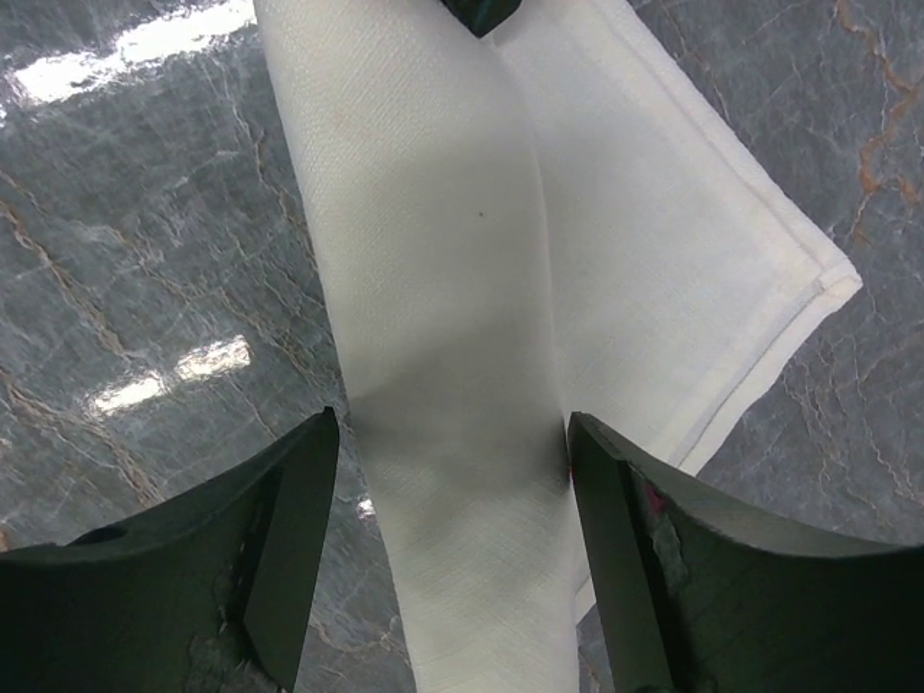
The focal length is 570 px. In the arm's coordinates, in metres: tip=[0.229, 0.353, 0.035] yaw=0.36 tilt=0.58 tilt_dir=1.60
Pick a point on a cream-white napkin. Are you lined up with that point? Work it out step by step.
Cream-white napkin: at (448, 201)
Spot straight below the gripper: (451, 426)
Gap right in the image: about -0.003 m
Gap up in the image: about 0.059 m
Image right, in the arm's axes = (cos(yaw), sin(yaw)) = (cos(0.36), sin(0.36)) = (0.936, 0.352)
Image up, in the arm's axes = (-sin(yaw), cos(yaw)) = (-0.352, 0.936)
Move = gap right * image right + gap up * image up = -0.003 * (0.936, 0.352) + 0.059 * (-0.352, 0.936) = (-0.024, 0.054) m
New position = tip + move = (0.229, 0.353) + (-0.024, 0.054) = (0.205, 0.407) m
Distance to move = sqrt((-0.024)^2 + 0.054^2) = 0.059 m
Lined up (within 0.02 m)? 0.059 >= 0.02, so no
